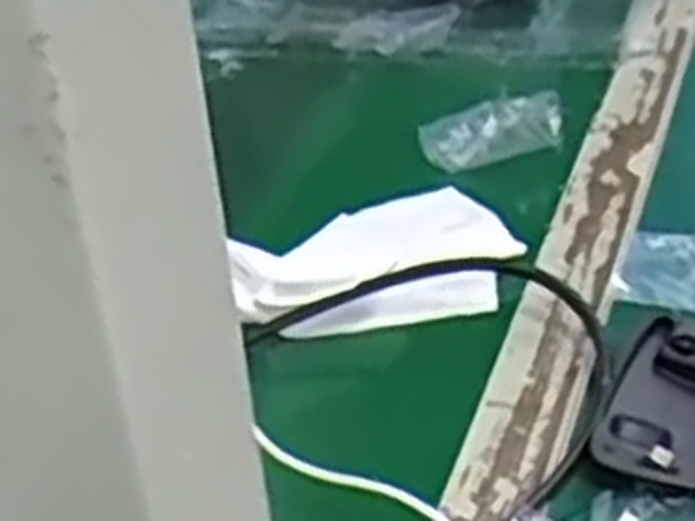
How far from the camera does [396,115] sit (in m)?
0.871

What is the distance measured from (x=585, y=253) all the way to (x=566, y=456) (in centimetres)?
15.2

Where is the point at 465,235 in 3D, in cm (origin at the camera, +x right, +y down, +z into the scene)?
(5.8, -1.2, 68.9)

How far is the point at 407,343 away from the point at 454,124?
0.602ft

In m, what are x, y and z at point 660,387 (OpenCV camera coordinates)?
(0.132, 0.054, 0.583)

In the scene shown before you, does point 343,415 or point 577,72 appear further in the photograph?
point 577,72

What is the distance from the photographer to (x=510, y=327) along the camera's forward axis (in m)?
0.639

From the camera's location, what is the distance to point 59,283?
0.580 ft

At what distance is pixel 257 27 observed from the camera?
963 millimetres

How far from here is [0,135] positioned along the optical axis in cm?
16.7

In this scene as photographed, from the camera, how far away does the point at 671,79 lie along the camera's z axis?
820 millimetres

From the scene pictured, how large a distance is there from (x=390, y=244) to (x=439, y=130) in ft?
0.490

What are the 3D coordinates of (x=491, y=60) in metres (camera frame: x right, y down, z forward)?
(0.088, -0.121, 0.857)

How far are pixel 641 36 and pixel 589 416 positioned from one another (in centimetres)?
36.8

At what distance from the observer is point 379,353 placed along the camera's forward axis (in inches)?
26.37

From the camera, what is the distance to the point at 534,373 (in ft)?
2.003

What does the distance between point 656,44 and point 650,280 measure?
0.836 ft

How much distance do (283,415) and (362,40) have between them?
304mm

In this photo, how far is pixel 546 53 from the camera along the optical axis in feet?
2.849
